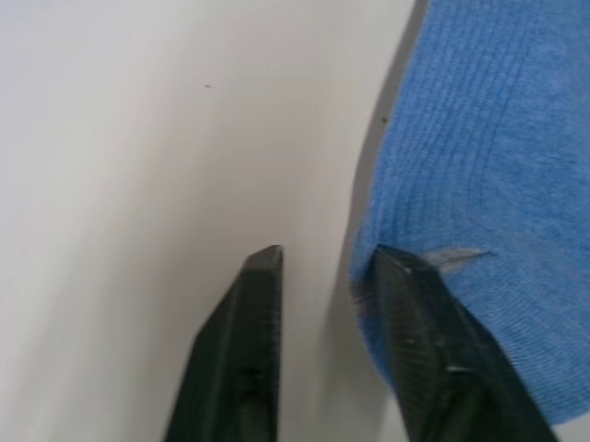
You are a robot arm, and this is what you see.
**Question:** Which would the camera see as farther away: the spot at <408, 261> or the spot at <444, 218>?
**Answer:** The spot at <444, 218>.

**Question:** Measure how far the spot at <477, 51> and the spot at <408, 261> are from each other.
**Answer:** Approx. 0.074 m.

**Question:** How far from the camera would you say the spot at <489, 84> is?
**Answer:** Approx. 0.108 m.

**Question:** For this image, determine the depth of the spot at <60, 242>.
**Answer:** Approx. 0.104 m.

